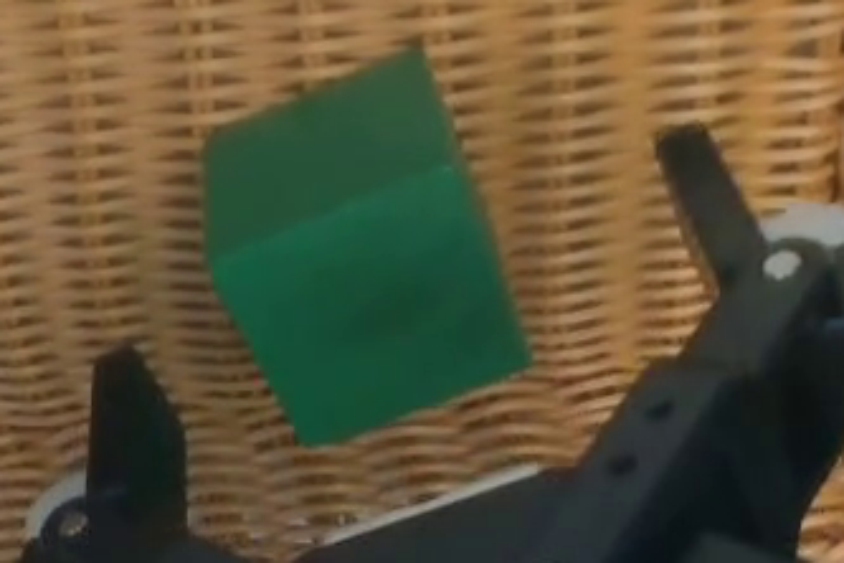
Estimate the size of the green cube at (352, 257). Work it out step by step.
Physical size ≈ 6.8 cm
Edge pixels: (293, 102), (412, 412)
Size in the image = √((412 − 293)² + (412 − 102)²) = 332 px
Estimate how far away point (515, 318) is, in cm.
30.0
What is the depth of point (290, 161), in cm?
30.3
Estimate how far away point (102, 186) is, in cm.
33.5
